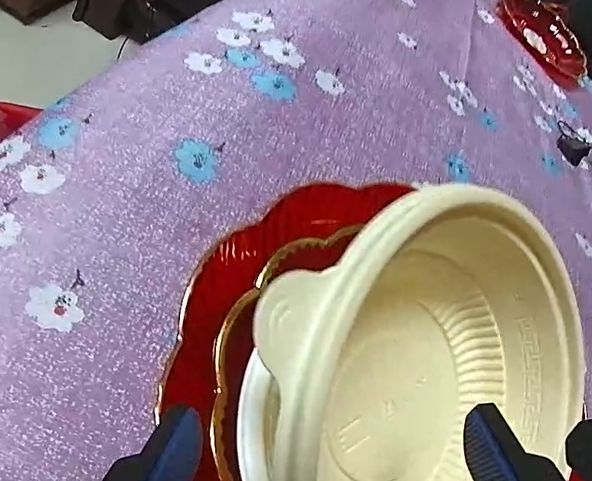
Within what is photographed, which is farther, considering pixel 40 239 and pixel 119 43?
pixel 119 43

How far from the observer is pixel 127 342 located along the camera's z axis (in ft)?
0.533

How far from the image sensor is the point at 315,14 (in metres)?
0.313

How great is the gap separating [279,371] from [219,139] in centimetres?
15.7

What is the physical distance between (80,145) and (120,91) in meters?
0.040

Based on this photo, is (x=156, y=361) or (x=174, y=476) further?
(x=156, y=361)

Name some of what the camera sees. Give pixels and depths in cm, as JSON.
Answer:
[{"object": "cream bowl", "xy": [413, 384], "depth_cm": 16.9}, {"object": "desk cloth", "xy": [30, 230], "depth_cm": 16.3}]

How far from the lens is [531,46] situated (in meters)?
0.512

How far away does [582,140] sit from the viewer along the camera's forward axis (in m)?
0.466

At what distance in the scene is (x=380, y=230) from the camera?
4.15 inches

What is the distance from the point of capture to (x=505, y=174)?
0.342 meters

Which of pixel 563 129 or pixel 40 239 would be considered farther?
pixel 563 129

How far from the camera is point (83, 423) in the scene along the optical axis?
142mm

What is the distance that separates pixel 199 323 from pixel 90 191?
3.24 inches

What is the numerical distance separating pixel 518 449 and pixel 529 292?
0.092 m

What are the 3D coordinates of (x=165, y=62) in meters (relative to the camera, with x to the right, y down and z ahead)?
(-0.071, -0.097, 0.235)

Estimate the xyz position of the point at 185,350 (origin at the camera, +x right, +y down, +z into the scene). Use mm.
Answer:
(-33, 32, 133)

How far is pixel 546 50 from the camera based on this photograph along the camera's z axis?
1.839 feet
